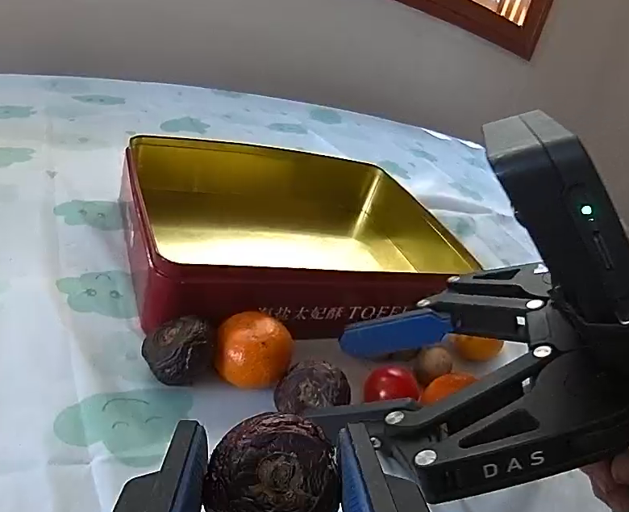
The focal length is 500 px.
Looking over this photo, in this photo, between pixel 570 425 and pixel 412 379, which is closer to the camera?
pixel 570 425

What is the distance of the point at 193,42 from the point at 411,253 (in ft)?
1.805

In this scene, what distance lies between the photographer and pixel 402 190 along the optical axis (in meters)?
0.437

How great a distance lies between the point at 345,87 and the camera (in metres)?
0.906

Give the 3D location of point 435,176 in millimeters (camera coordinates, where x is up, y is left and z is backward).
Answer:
(111, -167, -667)

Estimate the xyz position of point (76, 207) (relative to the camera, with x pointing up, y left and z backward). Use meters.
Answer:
(0.040, 0.177, -0.341)

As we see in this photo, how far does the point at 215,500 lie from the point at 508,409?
0.340ft

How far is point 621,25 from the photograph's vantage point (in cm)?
106.2

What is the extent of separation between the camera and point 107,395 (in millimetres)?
215

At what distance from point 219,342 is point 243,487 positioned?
0.473 feet

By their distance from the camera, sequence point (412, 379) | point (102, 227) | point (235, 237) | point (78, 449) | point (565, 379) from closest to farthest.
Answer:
point (565, 379) → point (78, 449) → point (412, 379) → point (102, 227) → point (235, 237)

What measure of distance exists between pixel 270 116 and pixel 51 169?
35.9 centimetres

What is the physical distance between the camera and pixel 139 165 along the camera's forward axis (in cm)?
37.2

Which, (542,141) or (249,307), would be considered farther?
(249,307)

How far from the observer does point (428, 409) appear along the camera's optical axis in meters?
0.172

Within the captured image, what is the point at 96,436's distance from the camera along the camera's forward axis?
19.4 cm

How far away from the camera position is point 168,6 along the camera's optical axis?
27.52 inches

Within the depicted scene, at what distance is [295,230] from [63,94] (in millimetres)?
366

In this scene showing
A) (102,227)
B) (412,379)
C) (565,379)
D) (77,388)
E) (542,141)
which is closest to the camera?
(542,141)

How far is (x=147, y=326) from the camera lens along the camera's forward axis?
0.256 meters

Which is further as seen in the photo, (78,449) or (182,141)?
(182,141)

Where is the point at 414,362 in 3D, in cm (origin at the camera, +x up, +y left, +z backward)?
(-6.4, -6.3, -29.7)

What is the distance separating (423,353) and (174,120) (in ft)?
1.344
